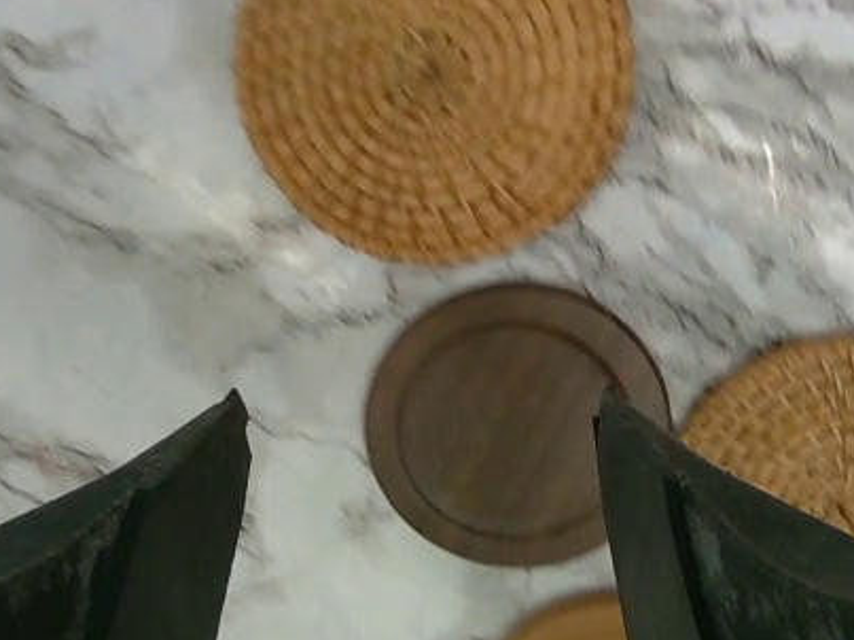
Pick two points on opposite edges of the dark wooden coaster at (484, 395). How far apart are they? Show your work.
Physical size ≈ 8.8 cm
Opposite edges: (441, 544), (579, 295)
Apparent size = √((579 - 441)² + (544 - 295)²) = 285 px
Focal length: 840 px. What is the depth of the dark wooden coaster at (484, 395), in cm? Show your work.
Distance from the camera = focal length × physical size / apparent size = 840 × 8.8 / 285 = 25.9 cm
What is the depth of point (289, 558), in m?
0.269
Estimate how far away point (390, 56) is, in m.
0.222
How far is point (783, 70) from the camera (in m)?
0.219
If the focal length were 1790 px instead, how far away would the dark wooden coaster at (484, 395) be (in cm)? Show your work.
Distance from the camera = focal length × physical size / apparent size = 1790 × 8.8 / 285 = 55.3 cm
